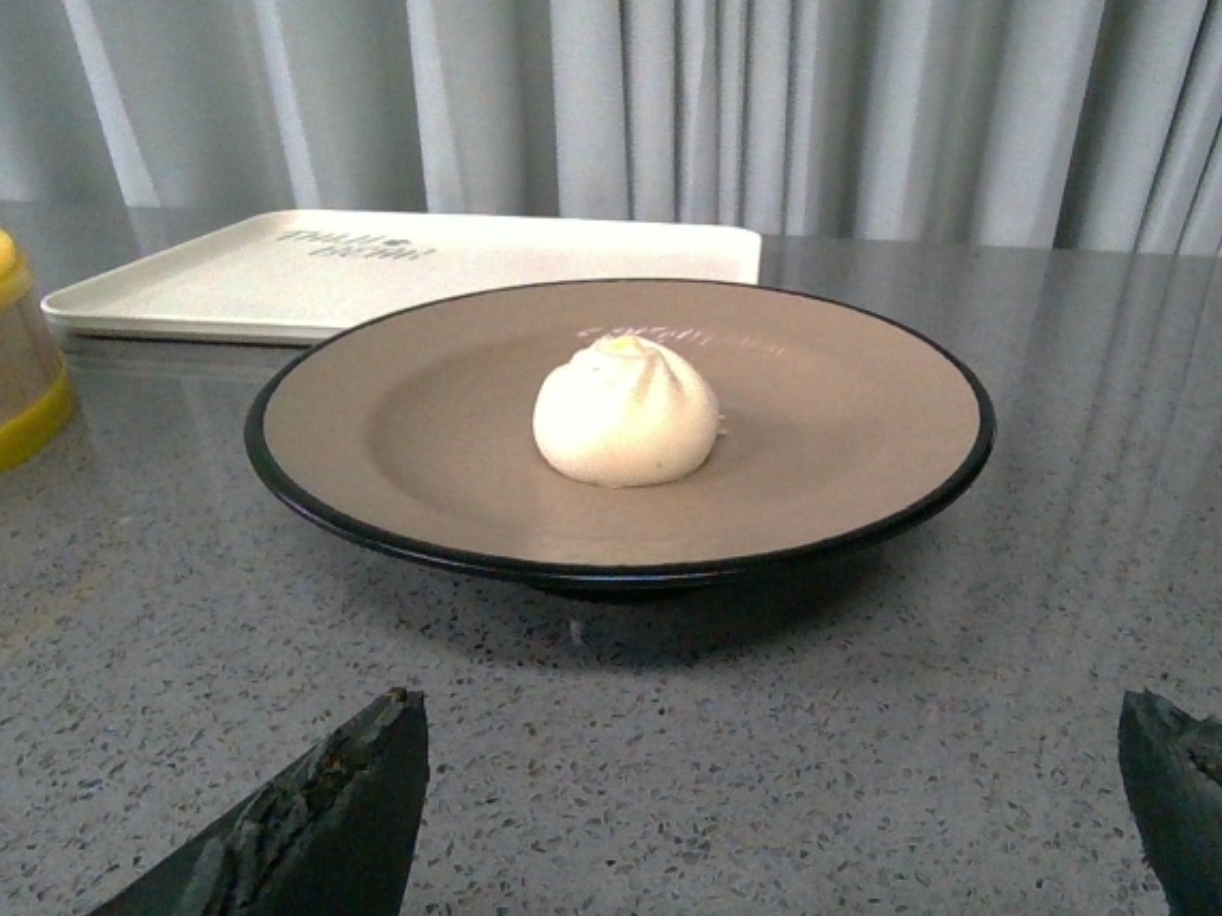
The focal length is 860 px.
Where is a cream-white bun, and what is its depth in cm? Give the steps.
Position in the image: (625, 416)
Edges: (533, 410), (718, 410)
Size in the image = 718 − 533 = 185 px
Physical size ≈ 5.7 cm
Depth = focal length × physical size / size in the image = 860 × 5.7 / 185 = 26.5 cm
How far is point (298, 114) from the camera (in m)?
0.670
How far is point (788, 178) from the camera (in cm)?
67.1
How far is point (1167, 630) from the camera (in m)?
0.243
